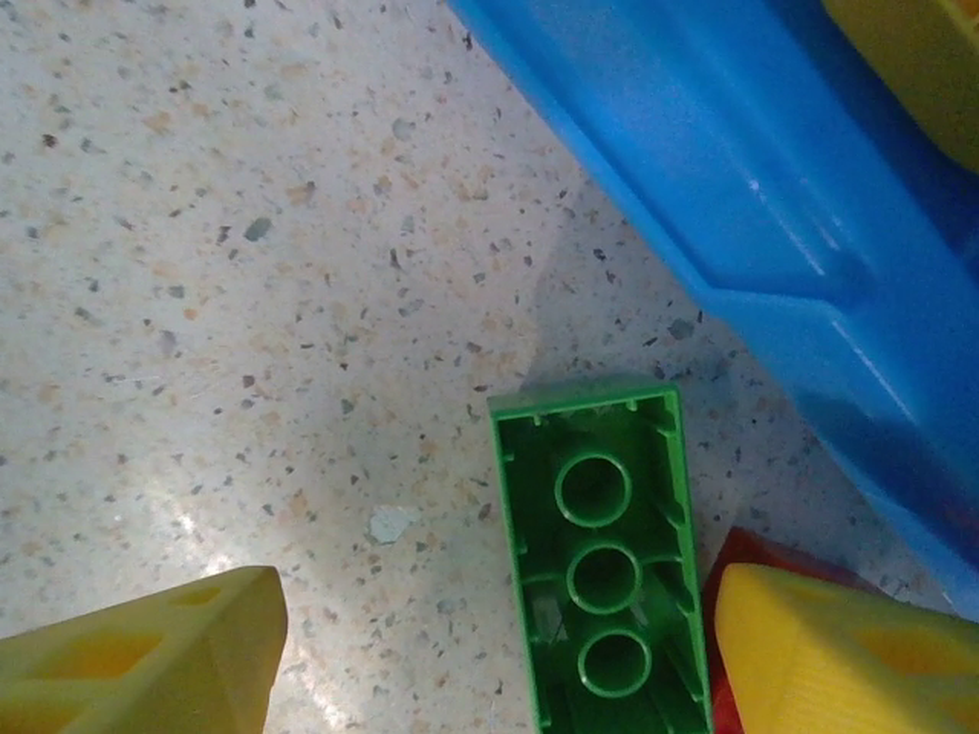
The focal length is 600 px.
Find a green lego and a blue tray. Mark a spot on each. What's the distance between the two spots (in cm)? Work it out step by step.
Green lego: pixel (592, 465), depth: about 11.0 cm
Blue tray: pixel (745, 138), depth: about 6.2 cm
Offset across the image: about 4.2 cm
Depth offset = 11.0 - 6.2 = 4.8 cm
Total distance = sqrt(offset across the image^2 + depth offset^2) = sqrt(4.2^2 + 4.8^2) = 6.4 cm
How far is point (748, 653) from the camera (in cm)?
8.3
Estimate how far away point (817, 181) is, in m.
0.062
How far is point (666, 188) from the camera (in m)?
0.083
